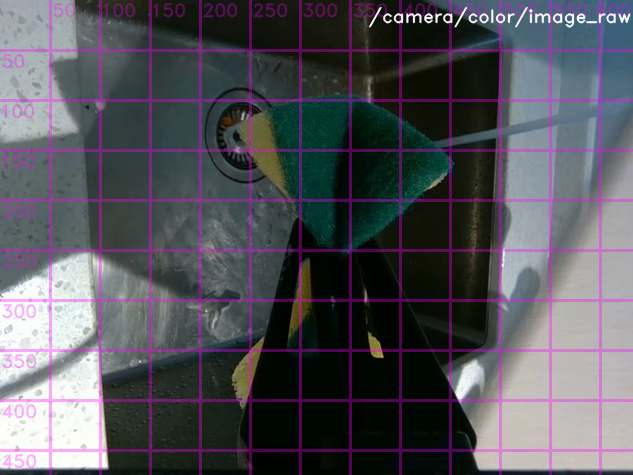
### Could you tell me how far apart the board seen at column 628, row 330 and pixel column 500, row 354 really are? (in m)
approx 0.206 m

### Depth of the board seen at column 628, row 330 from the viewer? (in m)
Maybe 0.637 m.

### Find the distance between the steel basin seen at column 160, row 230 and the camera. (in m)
About 0.474 m from the camera.

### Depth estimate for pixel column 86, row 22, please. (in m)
0.422 m or so.

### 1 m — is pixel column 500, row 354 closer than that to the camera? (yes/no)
Yes

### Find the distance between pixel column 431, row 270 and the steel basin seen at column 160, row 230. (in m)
My estimate is 0.381 m.

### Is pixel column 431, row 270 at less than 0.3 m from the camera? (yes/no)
No

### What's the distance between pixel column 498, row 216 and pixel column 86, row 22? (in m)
Around 0.521 m, point to point.

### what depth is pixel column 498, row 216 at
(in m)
Roughly 0.559 m from the viewpoint.

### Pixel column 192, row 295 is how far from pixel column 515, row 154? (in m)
It's about 0.442 m.

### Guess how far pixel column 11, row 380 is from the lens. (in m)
That's 0.200 m.

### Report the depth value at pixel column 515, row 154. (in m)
That's 0.559 m.

